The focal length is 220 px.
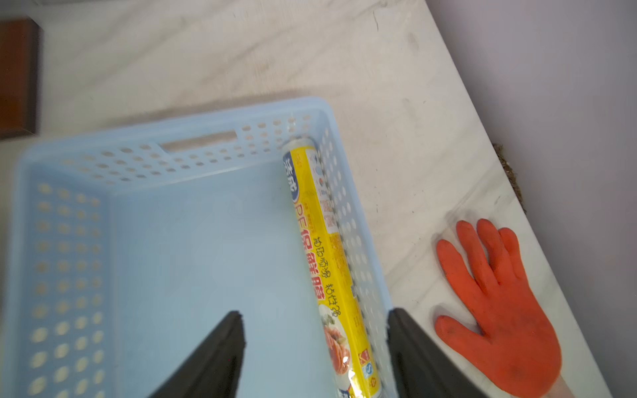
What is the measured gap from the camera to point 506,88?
0.321 metres

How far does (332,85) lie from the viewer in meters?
0.318

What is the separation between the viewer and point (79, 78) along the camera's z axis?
0.274m

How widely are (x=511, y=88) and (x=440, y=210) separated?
19.9 centimetres

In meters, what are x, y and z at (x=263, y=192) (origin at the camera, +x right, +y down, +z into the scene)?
(-0.061, -0.003, 0.265)

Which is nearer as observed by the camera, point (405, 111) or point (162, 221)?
point (162, 221)

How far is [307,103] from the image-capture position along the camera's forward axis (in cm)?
21.6

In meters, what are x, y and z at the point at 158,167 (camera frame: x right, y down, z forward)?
(-0.160, -0.026, 0.227)

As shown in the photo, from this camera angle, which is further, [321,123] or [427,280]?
[427,280]

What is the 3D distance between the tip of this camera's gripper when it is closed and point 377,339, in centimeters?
14.9

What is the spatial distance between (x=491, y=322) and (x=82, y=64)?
0.567 m

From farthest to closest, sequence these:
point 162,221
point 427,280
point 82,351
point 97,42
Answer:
point 97,42
point 427,280
point 162,221
point 82,351

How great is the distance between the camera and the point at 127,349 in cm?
21.1

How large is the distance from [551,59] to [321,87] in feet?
0.921

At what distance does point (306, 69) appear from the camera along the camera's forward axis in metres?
0.319

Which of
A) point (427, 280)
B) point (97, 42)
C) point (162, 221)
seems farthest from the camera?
point (97, 42)

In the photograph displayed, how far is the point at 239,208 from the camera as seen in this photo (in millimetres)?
257

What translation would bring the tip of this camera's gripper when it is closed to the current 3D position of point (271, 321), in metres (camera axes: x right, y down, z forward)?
(-0.045, 0.072, 0.137)

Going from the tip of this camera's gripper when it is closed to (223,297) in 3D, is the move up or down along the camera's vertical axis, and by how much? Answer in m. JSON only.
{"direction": "down", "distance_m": 0.049}

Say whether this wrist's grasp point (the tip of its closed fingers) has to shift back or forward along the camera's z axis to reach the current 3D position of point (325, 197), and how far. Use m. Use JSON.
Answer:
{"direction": "forward", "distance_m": 0.144}

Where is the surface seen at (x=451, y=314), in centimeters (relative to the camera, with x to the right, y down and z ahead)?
(15.9, 13.0, 25.8)

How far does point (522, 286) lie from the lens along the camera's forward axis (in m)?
0.264

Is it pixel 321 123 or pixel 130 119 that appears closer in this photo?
pixel 321 123

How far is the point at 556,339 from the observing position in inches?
9.87

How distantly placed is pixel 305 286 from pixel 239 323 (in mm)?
160

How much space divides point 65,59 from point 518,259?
1.979 ft

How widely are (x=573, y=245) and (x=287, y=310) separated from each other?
1.150 ft
